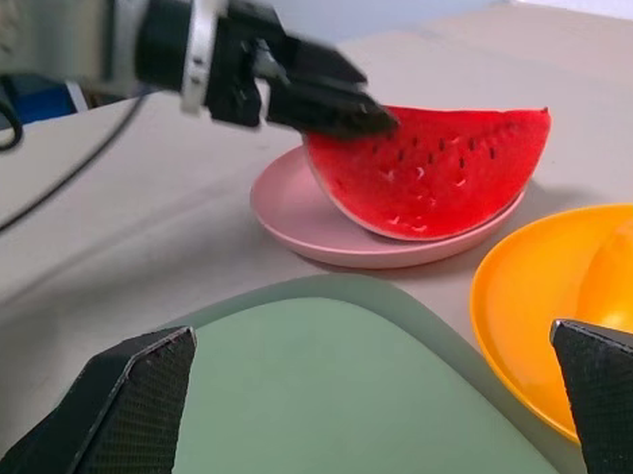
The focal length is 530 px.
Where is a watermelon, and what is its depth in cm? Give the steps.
Position in the image: (435, 178)
Opposite edges: (313, 171), (530, 175)
Size in pixels = sqrt((530 - 313)^2 + (175 - 171)^2) = 217 px
Actual size: about 13.2 cm
Distance = focal length * actual size / size in pixels = 530 * 13.2 / 217 = 32.2 cm
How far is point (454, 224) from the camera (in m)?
0.321
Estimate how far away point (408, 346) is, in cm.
27.1
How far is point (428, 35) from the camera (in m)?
0.742
